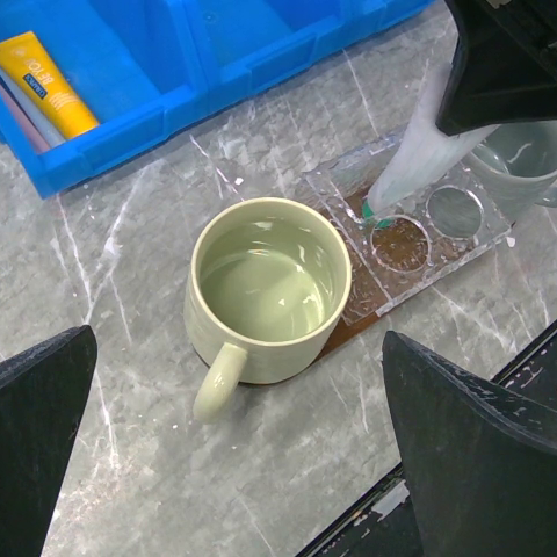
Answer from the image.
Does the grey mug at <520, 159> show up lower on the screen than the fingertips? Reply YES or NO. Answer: NO
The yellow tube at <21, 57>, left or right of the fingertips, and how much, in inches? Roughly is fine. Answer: 8 inches left
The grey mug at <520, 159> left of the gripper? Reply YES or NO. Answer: NO
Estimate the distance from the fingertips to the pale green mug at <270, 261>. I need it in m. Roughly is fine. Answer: 0.21 meters
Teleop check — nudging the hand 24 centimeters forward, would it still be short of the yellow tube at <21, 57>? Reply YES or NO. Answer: YES
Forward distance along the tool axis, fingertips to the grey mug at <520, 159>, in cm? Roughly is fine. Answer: 24 centimeters
